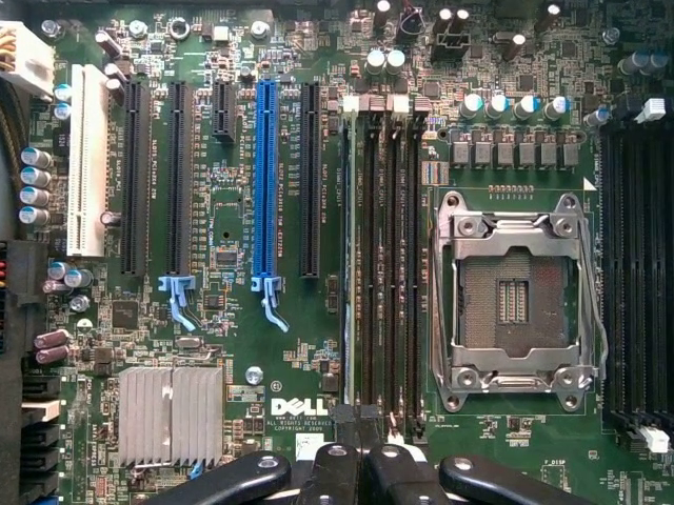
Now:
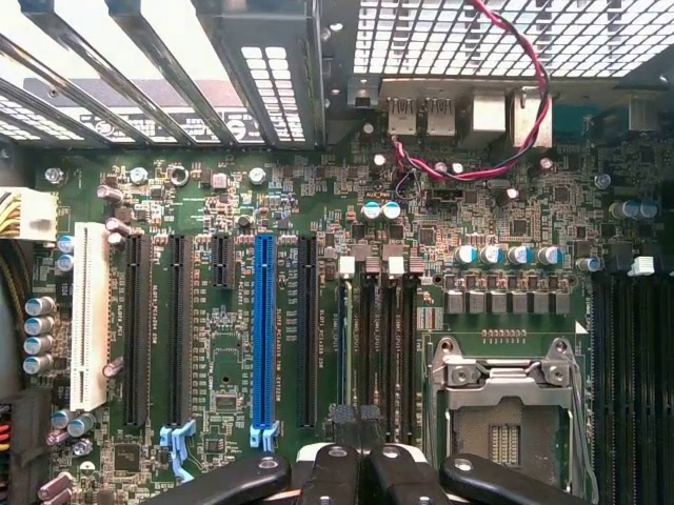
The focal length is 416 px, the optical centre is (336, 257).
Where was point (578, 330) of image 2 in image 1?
[587, 187]
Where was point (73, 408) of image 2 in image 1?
[70, 254]
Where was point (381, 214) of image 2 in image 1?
[385, 62]
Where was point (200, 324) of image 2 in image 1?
[201, 179]
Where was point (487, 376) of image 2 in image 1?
[494, 227]
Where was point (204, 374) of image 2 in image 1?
[204, 229]
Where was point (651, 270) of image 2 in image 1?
[662, 112]
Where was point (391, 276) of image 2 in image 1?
[396, 116]
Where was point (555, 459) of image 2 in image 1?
[564, 315]
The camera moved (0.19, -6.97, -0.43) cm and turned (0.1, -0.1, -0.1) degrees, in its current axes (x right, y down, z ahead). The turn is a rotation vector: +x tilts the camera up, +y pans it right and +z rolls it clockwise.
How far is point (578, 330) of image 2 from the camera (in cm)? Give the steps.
In image 1: (587, 187)
Lens distortion: small
Corrected for the turn = (587, 187) rotated by (-0.1, 0.1, 0.1) degrees = (588, 188)
Disparity in y = 188 - 330 = -142 px
Pixels from centre = 188 - 257 = -69 px
Depth = (focal length * move down - pixels from centre * move ahead) / disparity = (416 * (-6.97) - (-69) * (-0.43)) / (-142) = (-2899.52 - 29.67) / (-142) = -2929.19 / (-142) = 20.6 cm
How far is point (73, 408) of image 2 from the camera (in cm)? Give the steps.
In image 1: (70, 254)
Lens distortion: small
Corrected for the turn = (70, 254) rotated by (-0.1, 0.1, 0.1) degrees = (71, 254)
Disparity in y = 254 - 408 = -154 px
Pixels from centre = 254 - 257 = -3 px
Depth = (focal length * move down - pixels from centre * move ahead) / disparity = (416 * (-6.97) - (-3) * (-0.43)) / (-154) = (-2899.52 - 1.29) / (-154) = -2900.81 / (-154) = 18.8 cm
